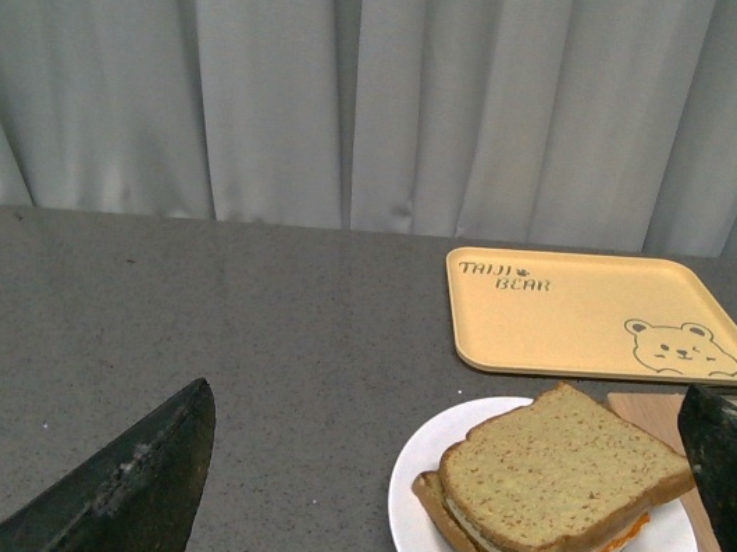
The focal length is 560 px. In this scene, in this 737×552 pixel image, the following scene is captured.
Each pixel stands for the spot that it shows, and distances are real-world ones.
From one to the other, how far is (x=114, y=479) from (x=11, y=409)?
1.578 feet

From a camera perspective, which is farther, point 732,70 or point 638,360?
point 732,70

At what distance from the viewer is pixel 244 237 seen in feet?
2.424

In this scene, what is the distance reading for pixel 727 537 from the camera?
82mm

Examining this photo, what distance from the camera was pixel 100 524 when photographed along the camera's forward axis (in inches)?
2.65

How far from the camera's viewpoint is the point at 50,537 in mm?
63

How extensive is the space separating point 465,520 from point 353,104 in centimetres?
51.9

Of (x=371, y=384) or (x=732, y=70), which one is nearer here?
(x=371, y=384)

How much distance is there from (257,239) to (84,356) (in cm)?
27.0

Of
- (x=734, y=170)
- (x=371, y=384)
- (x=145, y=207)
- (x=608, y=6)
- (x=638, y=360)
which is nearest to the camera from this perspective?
(x=371, y=384)

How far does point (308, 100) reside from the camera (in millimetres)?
676

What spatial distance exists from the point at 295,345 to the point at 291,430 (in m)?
0.112

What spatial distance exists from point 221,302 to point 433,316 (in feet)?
0.755

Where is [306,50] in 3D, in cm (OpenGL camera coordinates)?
(-7.0, 25.6, -64.3)

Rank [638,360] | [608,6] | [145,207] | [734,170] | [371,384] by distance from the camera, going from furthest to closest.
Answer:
[145,207] > [734,170] > [608,6] > [638,360] > [371,384]

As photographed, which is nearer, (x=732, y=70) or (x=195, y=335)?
(x=195, y=335)

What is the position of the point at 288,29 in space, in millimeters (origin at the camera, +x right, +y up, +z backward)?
(-89, 274, -632)

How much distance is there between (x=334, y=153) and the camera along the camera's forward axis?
2.336ft

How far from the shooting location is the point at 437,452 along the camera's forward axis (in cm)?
39.7

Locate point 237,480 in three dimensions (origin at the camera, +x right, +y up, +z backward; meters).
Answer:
(-0.097, -0.151, -0.408)

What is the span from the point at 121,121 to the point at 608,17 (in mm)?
578

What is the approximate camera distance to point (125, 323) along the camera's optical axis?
0.572 metres

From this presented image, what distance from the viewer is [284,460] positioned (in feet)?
1.393
